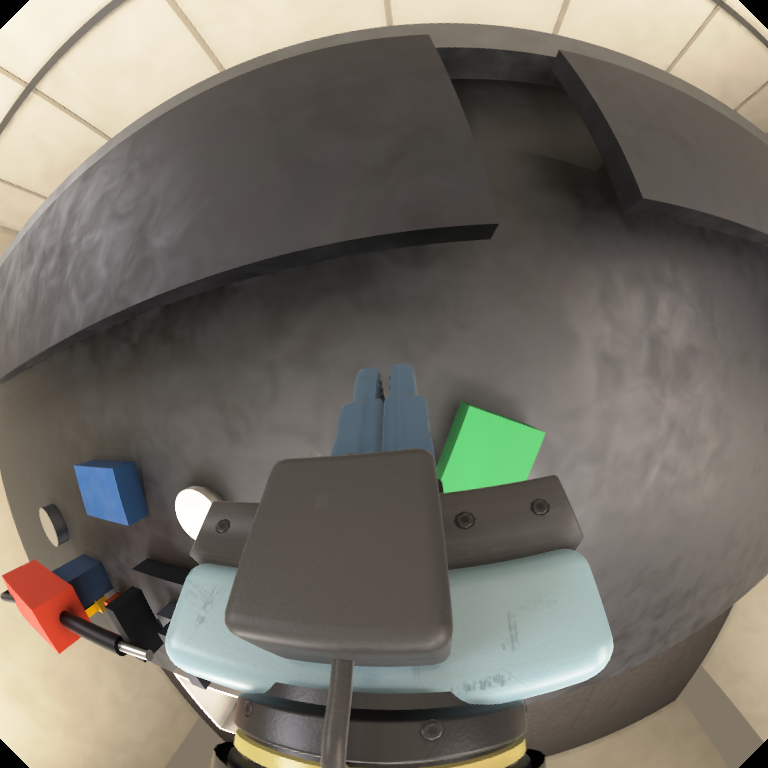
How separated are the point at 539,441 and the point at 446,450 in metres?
0.092

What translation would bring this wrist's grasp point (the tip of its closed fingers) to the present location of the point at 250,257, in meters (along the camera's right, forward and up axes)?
(-0.105, 0.056, 0.100)

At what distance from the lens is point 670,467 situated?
29.6 centimetres

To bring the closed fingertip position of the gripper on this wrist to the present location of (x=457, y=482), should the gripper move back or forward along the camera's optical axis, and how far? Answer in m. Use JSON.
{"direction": "forward", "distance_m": 0.118}

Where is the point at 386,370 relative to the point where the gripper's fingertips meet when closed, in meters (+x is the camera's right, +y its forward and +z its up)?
(0.000, 0.170, 0.017)

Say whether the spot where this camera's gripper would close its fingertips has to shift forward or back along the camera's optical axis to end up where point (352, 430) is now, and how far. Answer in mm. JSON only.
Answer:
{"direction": "back", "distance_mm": 46}

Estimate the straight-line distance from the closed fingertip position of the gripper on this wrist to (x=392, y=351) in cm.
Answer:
17.2

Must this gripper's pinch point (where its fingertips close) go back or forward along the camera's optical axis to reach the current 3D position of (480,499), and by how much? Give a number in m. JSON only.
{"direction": "back", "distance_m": 0.091}

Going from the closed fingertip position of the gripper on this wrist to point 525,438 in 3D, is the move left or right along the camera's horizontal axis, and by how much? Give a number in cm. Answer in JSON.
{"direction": "right", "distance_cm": 12.8}

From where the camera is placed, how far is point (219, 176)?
0.215 metres

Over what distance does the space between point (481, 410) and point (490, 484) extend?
0.072 metres

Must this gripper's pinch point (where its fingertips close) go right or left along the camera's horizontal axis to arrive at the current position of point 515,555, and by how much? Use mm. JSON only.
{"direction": "right", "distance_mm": 24}

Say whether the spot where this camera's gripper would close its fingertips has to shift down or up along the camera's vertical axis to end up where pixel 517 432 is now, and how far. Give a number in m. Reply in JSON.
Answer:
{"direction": "down", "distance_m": 0.042}

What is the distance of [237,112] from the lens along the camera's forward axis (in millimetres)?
211

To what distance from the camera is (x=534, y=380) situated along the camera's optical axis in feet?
1.027

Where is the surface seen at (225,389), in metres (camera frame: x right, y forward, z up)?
(-0.192, 0.348, -0.007)

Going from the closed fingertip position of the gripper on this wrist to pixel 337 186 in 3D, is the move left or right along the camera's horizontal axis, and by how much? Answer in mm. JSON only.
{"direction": "left", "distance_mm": 38}

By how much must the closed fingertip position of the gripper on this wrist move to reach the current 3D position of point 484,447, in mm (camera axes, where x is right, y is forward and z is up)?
(89, 114, -55)

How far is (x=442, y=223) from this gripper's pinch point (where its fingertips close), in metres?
0.129

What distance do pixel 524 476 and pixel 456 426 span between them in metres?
0.083
